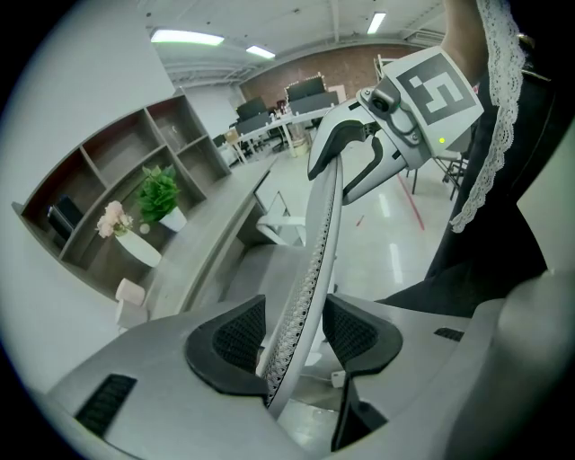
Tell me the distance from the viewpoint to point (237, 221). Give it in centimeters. approximately 49.1cm
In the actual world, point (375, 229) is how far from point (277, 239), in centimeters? approximately 79.1cm
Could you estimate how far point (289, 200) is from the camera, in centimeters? approximately 164.2cm
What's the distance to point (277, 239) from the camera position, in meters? approximately 0.810m
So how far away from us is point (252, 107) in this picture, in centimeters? approximately 195.9cm
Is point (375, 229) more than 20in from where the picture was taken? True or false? true
